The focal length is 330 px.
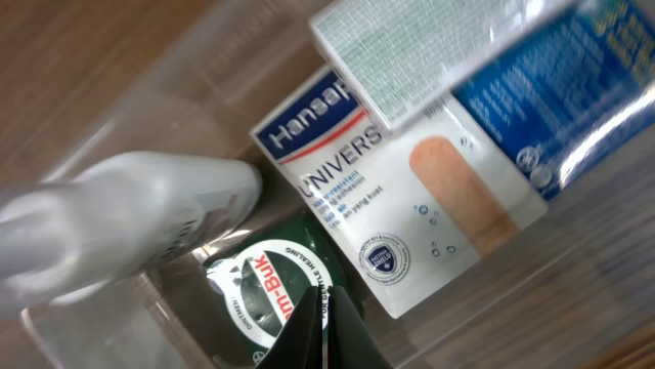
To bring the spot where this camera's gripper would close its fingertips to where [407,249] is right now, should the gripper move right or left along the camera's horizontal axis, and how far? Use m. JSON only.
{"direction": "right", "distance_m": 0.035}

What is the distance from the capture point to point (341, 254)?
16.6 centimetres

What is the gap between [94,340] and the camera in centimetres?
15.6

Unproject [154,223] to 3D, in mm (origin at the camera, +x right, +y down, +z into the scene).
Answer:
(-53, 12, 101)

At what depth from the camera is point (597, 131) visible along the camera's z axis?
0.447 ft

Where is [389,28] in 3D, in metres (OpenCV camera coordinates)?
(0.021, -0.055, 0.115)

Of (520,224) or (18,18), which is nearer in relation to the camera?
(520,224)

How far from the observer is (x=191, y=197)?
0.380ft

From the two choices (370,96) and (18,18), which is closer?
(370,96)

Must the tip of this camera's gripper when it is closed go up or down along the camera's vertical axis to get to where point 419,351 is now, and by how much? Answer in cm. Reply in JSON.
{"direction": "down", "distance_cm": 6.1}

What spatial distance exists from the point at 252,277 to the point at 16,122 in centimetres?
19.5

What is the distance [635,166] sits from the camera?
0.170m

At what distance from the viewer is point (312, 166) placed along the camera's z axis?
14.6cm

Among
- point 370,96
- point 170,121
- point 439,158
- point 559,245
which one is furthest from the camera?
point 170,121

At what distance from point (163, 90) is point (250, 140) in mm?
63

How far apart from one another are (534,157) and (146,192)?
0.146 m

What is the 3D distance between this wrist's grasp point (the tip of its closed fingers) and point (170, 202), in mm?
57

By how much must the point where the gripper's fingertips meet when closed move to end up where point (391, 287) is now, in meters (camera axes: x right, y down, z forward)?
(0.028, 0.010, 0.048)

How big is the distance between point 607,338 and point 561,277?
0.040 metres

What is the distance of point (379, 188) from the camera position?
0.143 m

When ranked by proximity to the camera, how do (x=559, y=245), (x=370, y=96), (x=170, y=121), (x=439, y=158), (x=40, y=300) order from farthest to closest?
(x=170, y=121), (x=559, y=245), (x=439, y=158), (x=370, y=96), (x=40, y=300)

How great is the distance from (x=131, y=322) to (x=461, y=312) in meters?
0.182

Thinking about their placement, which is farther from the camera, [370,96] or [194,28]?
[194,28]

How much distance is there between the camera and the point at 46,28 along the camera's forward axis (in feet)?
0.686

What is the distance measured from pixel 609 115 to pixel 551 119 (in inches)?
0.92

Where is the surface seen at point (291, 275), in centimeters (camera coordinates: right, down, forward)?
(-1.8, 4.4, 16.1)

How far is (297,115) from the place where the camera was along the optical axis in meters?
0.146
